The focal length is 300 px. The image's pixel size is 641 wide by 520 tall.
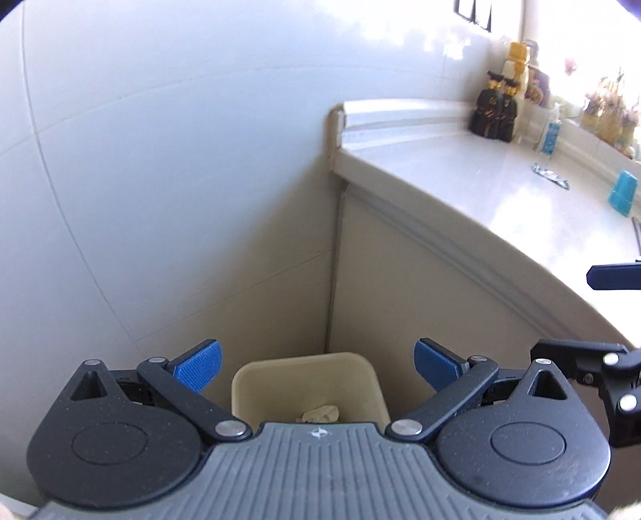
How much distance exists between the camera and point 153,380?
71 mm

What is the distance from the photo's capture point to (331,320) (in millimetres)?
637

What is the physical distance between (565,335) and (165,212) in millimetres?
423

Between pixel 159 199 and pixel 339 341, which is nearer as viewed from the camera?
pixel 159 199

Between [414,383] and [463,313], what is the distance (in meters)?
0.21

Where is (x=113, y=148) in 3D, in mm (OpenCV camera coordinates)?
(-189, -105, 202)

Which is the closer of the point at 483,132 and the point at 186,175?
the point at 186,175

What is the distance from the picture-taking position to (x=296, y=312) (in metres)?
0.53

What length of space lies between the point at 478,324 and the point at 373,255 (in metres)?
0.19

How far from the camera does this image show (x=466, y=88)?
484 mm

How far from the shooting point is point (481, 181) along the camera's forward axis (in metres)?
0.34

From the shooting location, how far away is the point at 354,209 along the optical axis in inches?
16.75

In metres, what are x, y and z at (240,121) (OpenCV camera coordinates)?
(-0.085, -0.149, 0.272)

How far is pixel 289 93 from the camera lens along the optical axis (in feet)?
0.94

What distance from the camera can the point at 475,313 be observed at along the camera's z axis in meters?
0.31

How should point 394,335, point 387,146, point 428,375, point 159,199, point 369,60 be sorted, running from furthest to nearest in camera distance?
point 394,335 > point 387,146 > point 369,60 > point 159,199 > point 428,375

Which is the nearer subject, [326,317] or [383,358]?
[383,358]

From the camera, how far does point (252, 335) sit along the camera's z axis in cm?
48.3

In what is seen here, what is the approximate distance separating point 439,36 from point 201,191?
1.506 ft

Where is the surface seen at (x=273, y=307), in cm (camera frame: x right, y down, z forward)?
(-8.0, 7.3, 47.6)

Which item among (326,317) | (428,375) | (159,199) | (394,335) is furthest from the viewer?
(326,317)

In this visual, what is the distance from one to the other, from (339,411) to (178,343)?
1.092 ft

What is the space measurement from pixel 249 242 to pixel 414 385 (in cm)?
37.6
